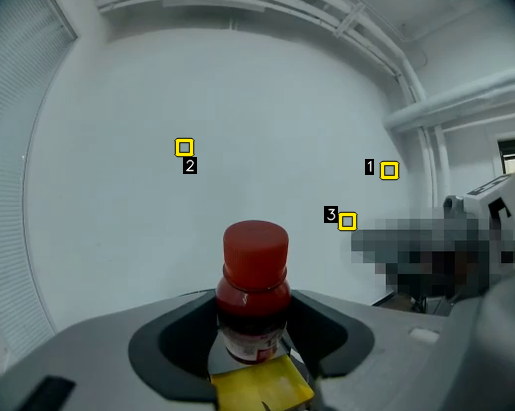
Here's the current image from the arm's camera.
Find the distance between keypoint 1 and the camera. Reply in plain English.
Roughly 1231 mm from the viewpoint.

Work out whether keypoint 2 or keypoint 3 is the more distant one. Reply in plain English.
My answer is keypoint 3.

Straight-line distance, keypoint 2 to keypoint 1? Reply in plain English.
Best guess: 1804 mm.

